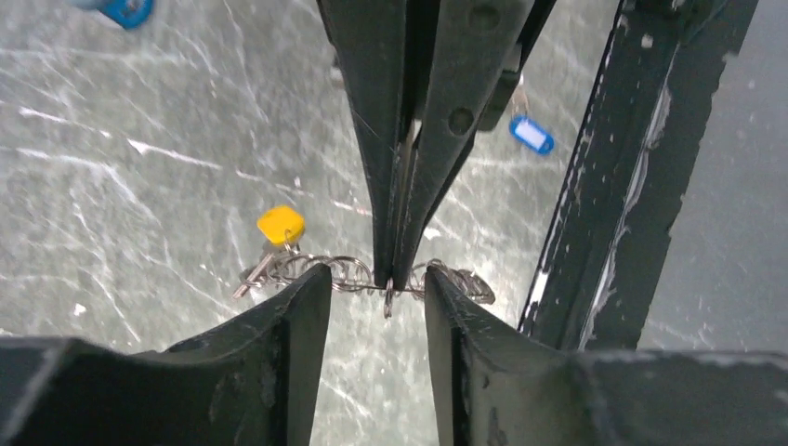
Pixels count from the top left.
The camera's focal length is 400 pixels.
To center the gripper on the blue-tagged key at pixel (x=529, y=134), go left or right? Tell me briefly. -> For the blue-tagged key at pixel (x=529, y=134), it's right.
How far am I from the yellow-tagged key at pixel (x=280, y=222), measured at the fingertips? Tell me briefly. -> It measures 10.8 inches.
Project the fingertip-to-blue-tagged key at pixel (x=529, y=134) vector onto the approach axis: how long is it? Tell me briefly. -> Roughly 9.5 inches.
